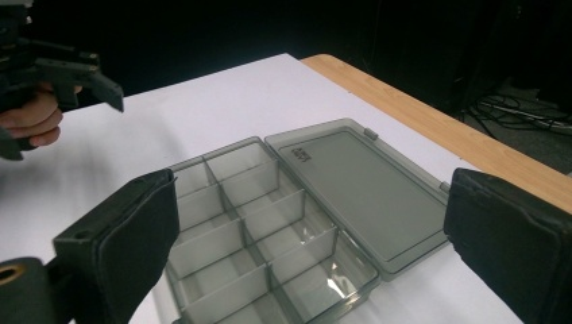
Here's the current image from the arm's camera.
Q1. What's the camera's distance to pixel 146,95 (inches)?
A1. 19

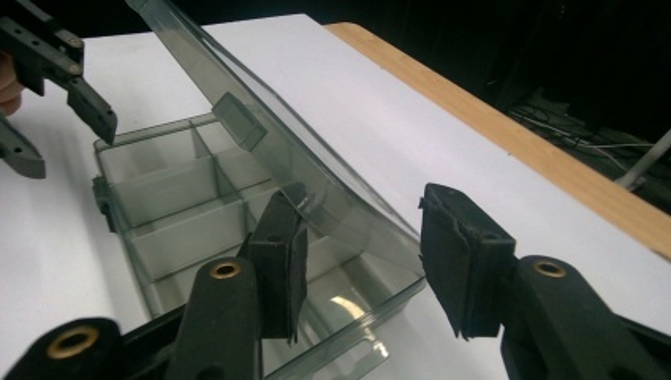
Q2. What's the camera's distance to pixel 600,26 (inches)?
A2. 60

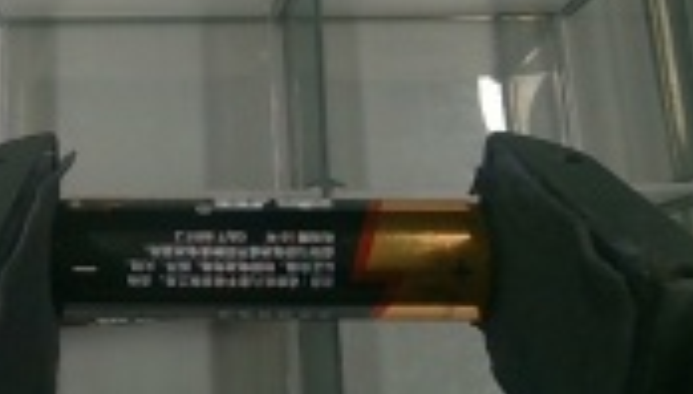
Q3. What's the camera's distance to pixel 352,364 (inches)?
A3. 7

